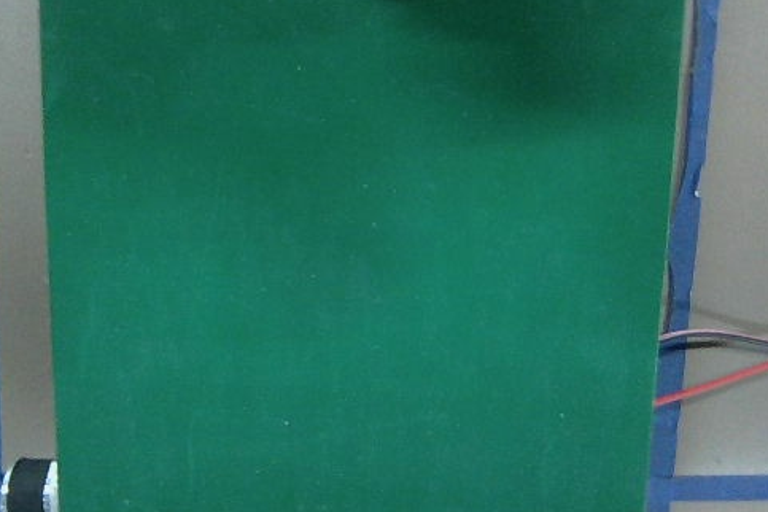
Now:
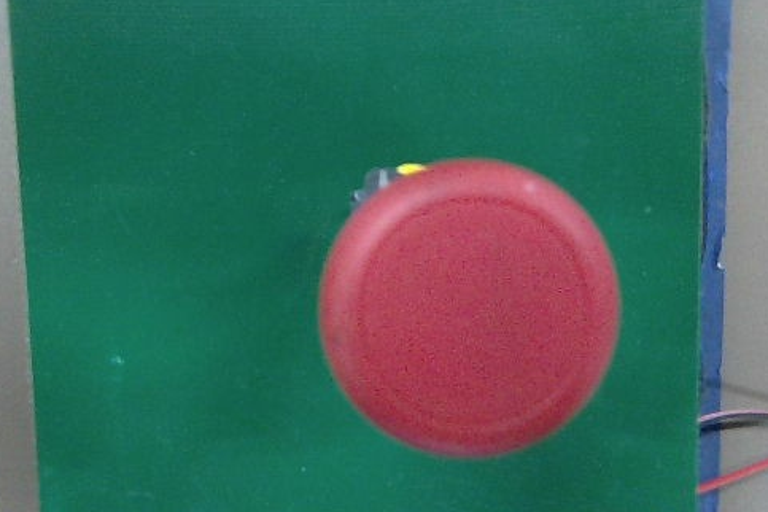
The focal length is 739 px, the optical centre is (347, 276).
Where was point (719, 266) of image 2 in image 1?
[696, 194]
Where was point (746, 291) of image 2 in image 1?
[720, 219]
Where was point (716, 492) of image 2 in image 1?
[677, 405]
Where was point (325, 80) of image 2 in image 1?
out of view
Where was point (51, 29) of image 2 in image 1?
out of view
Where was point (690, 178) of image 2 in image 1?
[670, 93]
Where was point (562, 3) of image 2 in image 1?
out of view
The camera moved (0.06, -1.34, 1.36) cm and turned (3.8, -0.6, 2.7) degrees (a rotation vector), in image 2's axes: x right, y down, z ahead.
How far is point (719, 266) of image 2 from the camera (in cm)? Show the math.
Match in image 1: (696, 194)
Lens distortion: small
Without the rotation = (696, 194) rotated by (-3.8, 0.6, -2.7) degrees = (700, 227)
Shift in y = 227 - 266 = -39 px
Pixels from centre = 227 - 276 = -49 px
Depth = (focal length * move down - pixels from centre * move ahead) / shift = (739 * (-1.34) - (-49) * 1.36) / (-39) = (-990.26 - (-66.64)) / (-39) = -923.62 / (-39) = 23.7 cm
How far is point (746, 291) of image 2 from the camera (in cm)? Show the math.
Match in image 1: (720, 219)
Lens distortion: small
Without the rotation = (720, 219) rotated by (-3.8, 0.6, -2.7) degrees = (726, 250)
Shift in y = 250 - 291 = -41 px
Pixels from centre = 250 - 276 = -26 px
Depth = (focal length * move down - pixels from centre * move ahead) / shift = (739 * (-1.34) - (-26) * 1.36) / (-41) = (-990.26 - (-35.36)) / (-41) = -954.9 / (-41) = 23.3 cm
